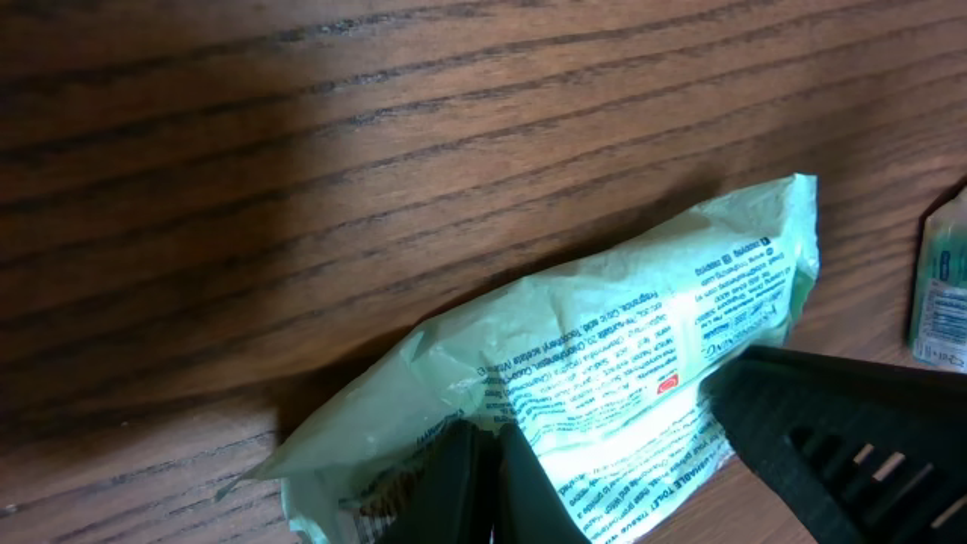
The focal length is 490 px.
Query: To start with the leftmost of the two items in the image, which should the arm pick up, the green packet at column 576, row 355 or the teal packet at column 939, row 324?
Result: The green packet.
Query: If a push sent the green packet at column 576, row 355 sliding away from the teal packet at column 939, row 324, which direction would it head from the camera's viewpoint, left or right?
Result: Left.
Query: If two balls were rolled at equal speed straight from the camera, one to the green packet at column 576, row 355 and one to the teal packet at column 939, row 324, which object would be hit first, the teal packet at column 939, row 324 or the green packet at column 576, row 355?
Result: The green packet.
